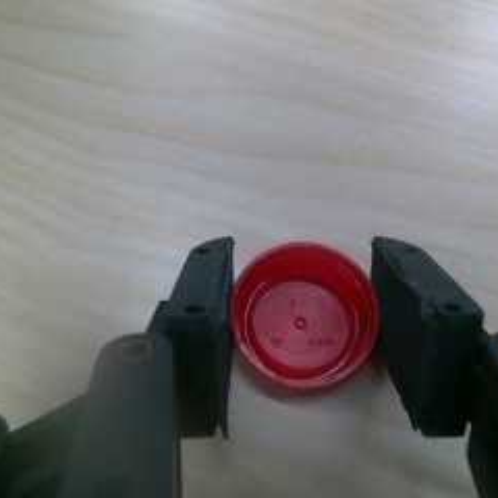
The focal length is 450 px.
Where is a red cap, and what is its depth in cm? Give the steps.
Pixel: (303, 314)
Edge pixels: (252, 261), (356, 366)
Span in pixels = sqrt((356 - 252)^2 + (366 - 261)^2) = 148 px
True span: about 2.9 cm
Distance from the camera = focal length * true span / span in pixels = 450 * 2.9 / 148 = 8.8 cm
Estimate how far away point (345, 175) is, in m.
0.13
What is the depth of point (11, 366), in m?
0.11
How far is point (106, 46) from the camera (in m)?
0.15
